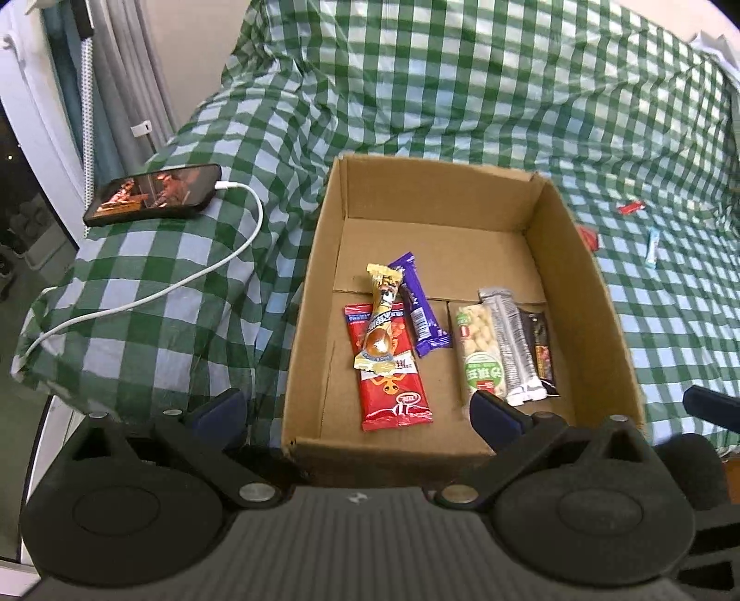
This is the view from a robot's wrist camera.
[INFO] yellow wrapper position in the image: 382,324
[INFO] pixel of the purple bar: 419,310
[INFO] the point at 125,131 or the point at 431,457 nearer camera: The point at 431,457
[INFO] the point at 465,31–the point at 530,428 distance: 27.2 inches
